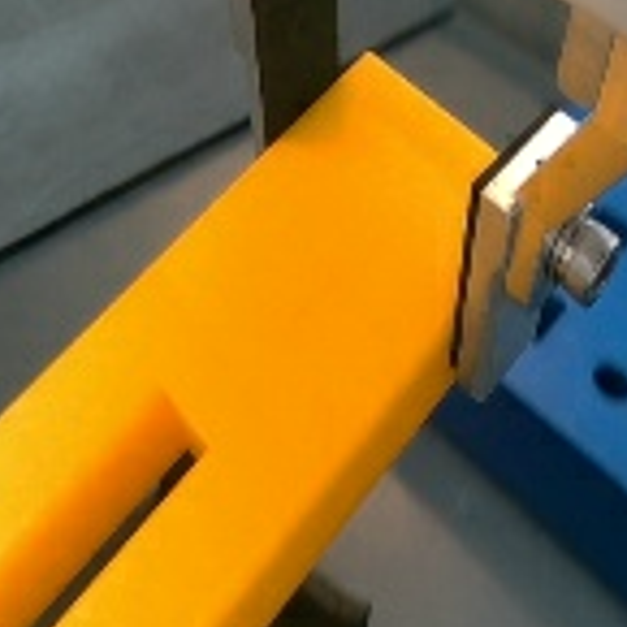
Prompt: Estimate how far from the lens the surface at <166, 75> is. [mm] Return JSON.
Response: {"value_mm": 459}

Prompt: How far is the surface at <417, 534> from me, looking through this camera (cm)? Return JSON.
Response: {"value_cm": 31.1}

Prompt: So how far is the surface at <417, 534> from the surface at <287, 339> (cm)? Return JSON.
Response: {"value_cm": 21.4}

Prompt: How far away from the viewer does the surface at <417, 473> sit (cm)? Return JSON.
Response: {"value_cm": 33.1}

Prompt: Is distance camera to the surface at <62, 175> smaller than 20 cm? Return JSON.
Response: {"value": false}

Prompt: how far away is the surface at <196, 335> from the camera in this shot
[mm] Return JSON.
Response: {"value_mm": 119}

